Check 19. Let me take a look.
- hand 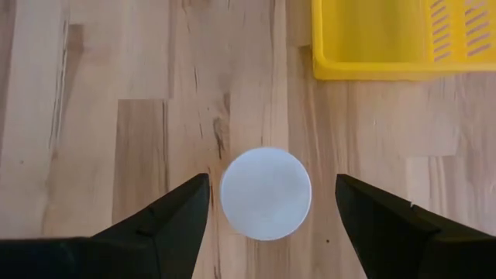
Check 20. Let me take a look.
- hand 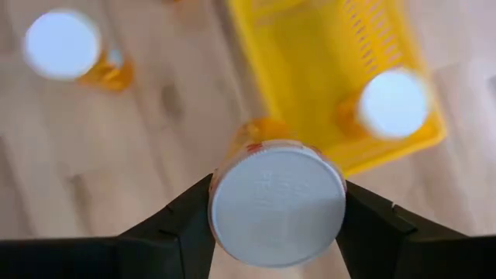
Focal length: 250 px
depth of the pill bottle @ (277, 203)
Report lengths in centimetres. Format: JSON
{"result_cm": 8.1}
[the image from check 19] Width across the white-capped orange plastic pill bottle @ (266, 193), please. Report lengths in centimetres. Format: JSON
{"result_cm": 4.3}
